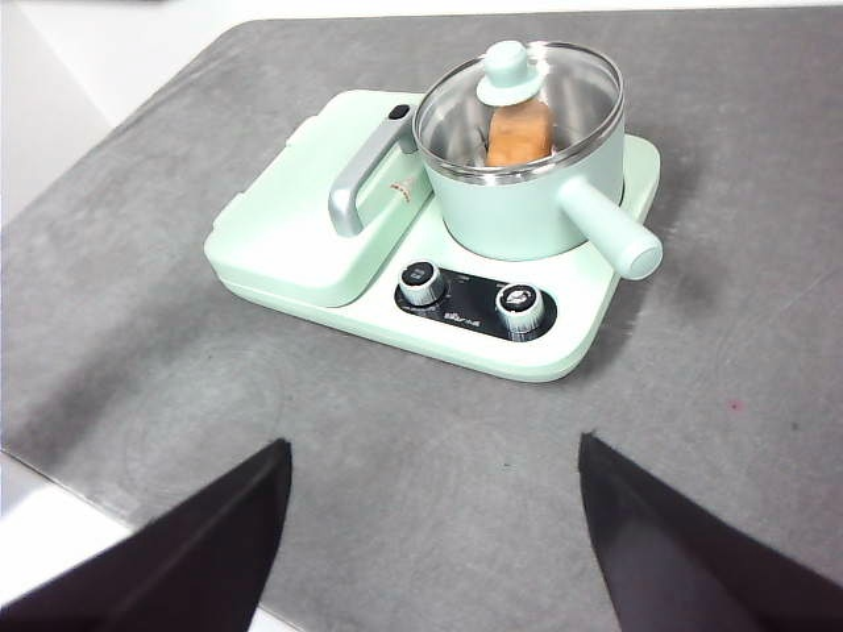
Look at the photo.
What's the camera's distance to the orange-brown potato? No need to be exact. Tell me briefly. Its depth is about 44 cm.
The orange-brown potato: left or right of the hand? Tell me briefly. The answer is right.
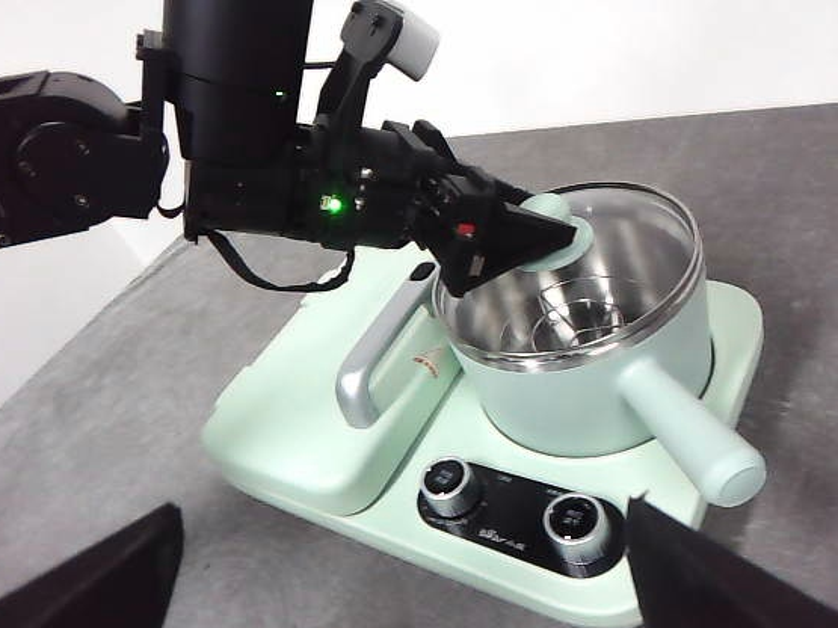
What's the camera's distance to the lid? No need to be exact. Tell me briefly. Its depth is about 42 cm.
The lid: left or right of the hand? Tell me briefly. The answer is right.
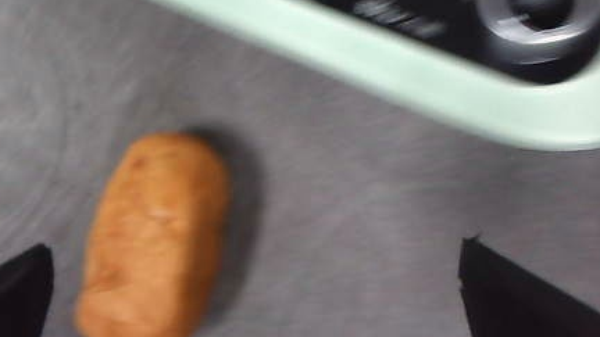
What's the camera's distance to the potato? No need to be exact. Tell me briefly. Its depth is about 25 cm.
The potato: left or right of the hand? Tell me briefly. The answer is left.
